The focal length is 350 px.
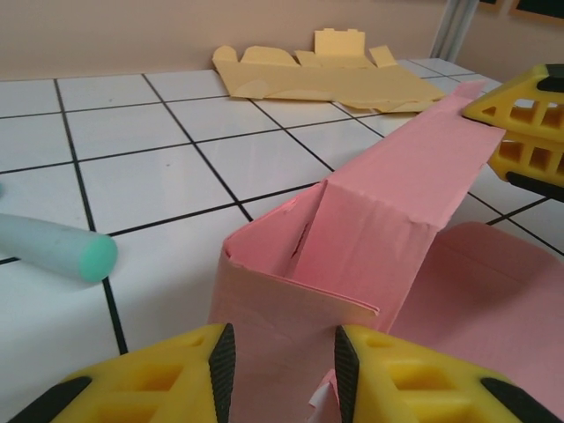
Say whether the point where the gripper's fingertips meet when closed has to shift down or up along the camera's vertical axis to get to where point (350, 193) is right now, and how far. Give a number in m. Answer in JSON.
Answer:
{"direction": "up", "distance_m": 0.040}

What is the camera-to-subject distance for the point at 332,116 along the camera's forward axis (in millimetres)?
413

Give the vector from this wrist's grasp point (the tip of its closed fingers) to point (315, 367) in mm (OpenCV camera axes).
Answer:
(8, 9, 4)

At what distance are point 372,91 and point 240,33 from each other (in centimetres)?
21.9

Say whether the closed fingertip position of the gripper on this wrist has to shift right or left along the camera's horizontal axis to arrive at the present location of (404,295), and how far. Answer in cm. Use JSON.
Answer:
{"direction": "right", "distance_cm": 3.5}

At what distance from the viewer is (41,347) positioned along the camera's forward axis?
0.531ft

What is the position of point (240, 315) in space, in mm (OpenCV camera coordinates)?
(-11, 28, 94)

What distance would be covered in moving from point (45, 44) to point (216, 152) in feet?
0.94

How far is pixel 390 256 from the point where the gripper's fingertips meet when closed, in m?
0.04

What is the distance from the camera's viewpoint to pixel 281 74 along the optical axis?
0.50 meters

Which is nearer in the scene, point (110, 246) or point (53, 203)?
point (110, 246)

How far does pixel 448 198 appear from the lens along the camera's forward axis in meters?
0.11

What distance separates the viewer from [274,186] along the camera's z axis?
28.7 centimetres

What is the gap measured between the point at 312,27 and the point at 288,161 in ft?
1.23

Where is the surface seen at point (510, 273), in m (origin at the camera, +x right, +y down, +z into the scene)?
(0.158, 0.041, 0.237)

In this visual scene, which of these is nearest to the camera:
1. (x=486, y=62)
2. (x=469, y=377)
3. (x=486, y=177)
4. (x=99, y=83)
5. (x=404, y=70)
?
(x=469, y=377)

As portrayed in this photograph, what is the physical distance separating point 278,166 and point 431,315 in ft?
0.57

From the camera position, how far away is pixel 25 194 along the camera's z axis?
0.24 metres

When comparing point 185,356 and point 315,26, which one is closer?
point 185,356

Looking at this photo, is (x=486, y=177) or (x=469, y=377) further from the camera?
(x=486, y=177)

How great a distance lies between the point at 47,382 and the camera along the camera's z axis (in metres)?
0.15

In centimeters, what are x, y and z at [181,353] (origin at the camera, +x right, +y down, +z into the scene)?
(-2.1, 3.0, 7.3)

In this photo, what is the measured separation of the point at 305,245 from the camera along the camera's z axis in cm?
11.8

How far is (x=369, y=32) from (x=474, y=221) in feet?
1.65

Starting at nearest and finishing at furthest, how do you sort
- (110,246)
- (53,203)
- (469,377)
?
(469,377) < (110,246) < (53,203)

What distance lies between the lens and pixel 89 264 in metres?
0.17
